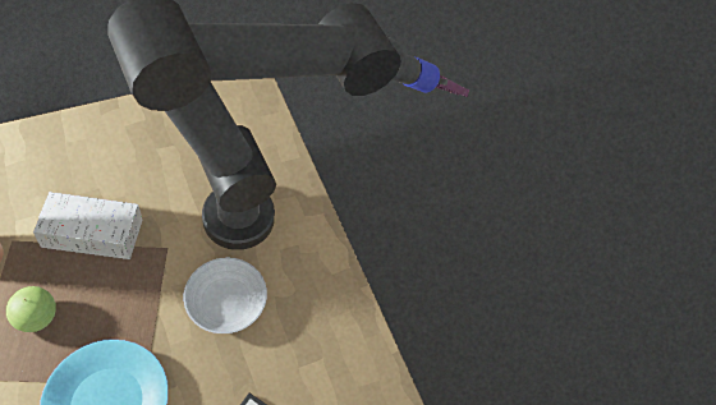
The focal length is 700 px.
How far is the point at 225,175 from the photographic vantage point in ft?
3.911

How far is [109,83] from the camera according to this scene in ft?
7.789

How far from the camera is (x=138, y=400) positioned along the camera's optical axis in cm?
120.0

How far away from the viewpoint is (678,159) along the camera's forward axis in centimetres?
247.6

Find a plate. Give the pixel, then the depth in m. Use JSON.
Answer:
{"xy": [104, 401], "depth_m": 1.192}

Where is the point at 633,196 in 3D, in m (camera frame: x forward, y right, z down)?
(2.368, 0.920, -0.023)

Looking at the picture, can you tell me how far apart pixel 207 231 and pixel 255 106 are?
34.4 centimetres

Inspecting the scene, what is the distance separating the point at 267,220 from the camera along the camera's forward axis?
1.376 m

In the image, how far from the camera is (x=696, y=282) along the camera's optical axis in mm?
2216

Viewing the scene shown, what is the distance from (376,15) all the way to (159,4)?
1.857 m

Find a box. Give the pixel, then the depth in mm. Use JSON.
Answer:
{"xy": [88, 225], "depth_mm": 1298}

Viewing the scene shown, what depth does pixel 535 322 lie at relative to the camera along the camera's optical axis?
2.083 m

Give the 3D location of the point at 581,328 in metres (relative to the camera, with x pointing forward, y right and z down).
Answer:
(2.089, 0.650, 0.367)

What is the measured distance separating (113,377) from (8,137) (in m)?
0.582

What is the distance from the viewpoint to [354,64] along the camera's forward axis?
1121 millimetres

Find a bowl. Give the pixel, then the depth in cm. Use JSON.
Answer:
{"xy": [225, 295], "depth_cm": 131.7}

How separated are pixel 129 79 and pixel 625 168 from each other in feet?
6.409
